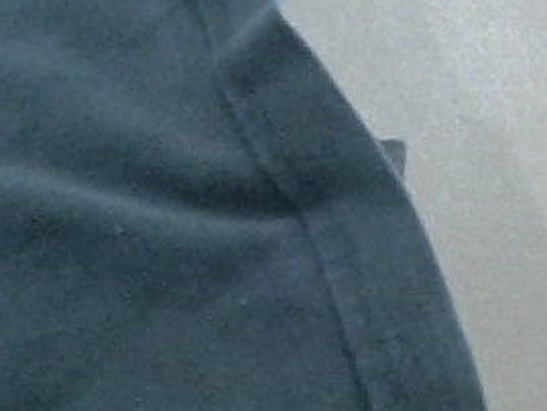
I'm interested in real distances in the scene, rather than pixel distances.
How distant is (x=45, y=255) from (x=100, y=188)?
0.019 meters

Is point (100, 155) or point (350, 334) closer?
point (350, 334)

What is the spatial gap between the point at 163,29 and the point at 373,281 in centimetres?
8.3

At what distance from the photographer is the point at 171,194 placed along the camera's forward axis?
20.2cm

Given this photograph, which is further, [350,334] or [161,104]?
[161,104]

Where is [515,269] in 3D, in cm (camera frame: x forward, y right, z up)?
(19.9, 5.2, -1.4)

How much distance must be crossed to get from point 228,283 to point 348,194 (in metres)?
0.030

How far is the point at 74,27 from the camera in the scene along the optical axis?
228 mm

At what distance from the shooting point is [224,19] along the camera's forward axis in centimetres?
21.8

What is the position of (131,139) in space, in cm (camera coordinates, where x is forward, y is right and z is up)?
(21.0, -3.1, 1.4)

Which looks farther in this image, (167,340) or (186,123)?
(186,123)

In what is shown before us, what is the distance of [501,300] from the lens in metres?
0.196

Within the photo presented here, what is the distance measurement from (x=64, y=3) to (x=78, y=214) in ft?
0.194

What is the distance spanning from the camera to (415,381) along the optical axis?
0.564 ft

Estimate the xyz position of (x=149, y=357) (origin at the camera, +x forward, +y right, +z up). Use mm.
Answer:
(187, -25, -30)

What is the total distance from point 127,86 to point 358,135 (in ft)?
0.192

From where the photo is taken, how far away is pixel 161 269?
0.194 meters

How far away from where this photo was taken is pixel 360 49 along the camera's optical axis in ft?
0.750

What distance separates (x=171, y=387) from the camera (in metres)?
0.183

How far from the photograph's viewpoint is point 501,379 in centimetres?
18.8
